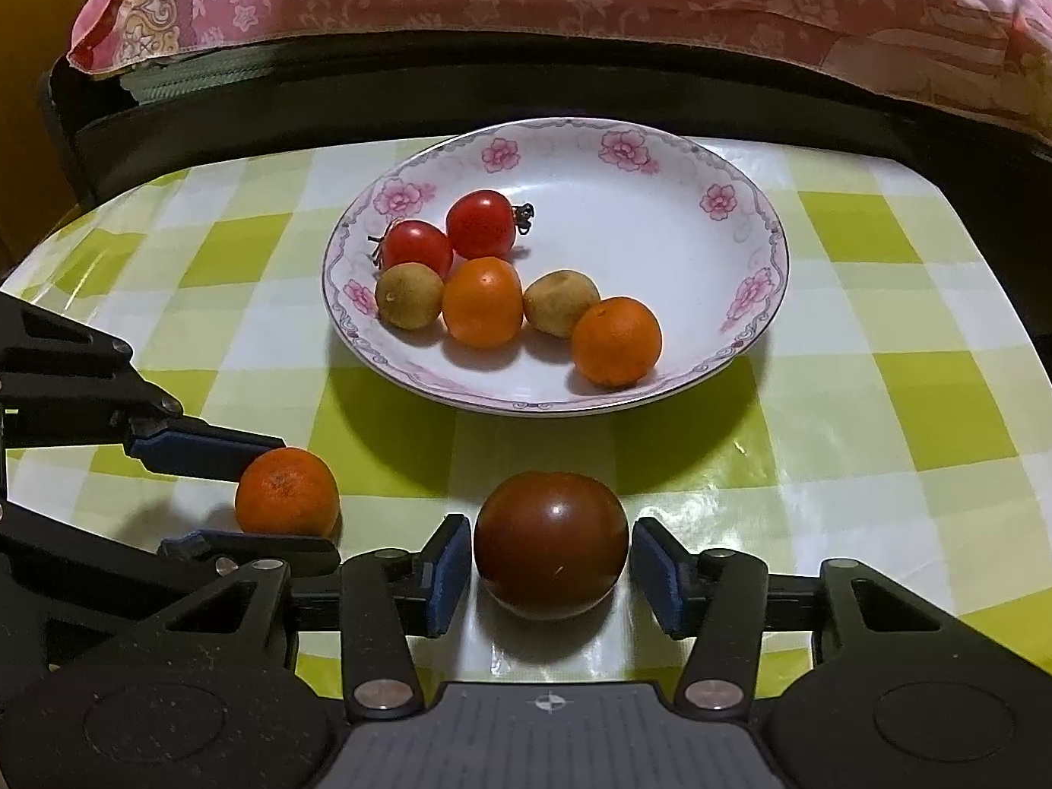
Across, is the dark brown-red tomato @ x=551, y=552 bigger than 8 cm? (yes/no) No.
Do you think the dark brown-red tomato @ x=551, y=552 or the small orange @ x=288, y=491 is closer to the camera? The dark brown-red tomato.
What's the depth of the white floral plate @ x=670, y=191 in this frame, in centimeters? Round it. Around 25 cm.
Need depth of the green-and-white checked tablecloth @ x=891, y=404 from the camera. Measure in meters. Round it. Around 0.19 m.
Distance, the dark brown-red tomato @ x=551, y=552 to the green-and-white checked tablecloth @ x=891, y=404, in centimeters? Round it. Around 15 cm.
